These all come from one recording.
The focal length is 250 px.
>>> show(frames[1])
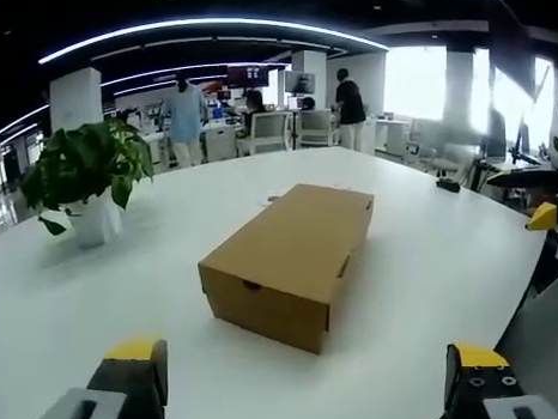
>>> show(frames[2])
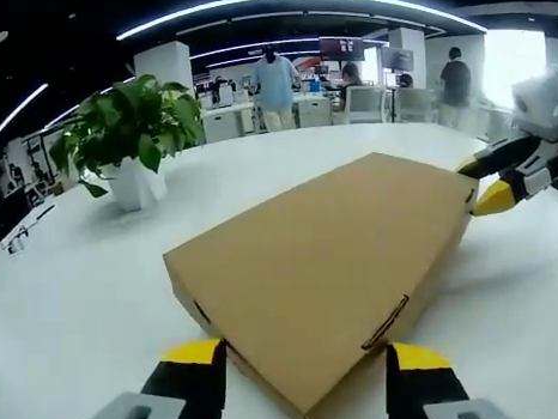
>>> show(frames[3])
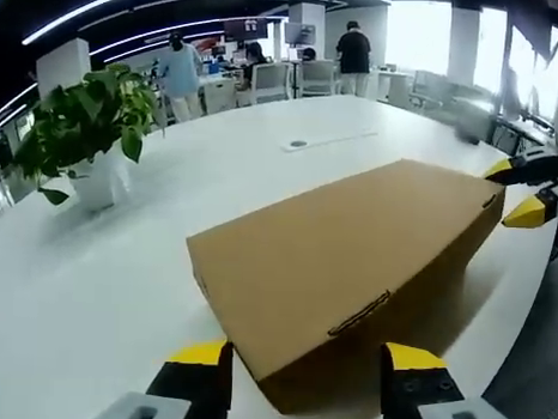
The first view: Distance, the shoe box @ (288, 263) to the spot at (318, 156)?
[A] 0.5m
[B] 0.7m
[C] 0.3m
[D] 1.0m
D
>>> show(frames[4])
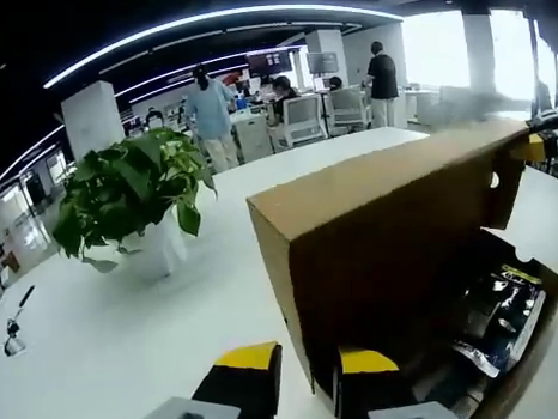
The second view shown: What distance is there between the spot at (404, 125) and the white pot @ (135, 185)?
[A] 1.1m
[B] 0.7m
A
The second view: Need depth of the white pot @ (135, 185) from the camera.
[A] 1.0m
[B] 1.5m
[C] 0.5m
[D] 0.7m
C
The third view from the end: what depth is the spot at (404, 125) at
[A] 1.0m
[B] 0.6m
A
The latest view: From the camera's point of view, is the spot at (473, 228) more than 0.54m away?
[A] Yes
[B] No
B
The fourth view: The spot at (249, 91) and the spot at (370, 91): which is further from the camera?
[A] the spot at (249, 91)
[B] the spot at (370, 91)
A
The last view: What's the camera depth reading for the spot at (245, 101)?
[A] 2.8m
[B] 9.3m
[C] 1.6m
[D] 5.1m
D
